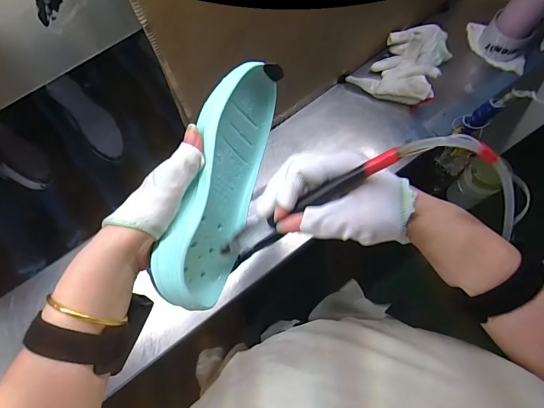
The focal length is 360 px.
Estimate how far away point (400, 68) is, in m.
0.656
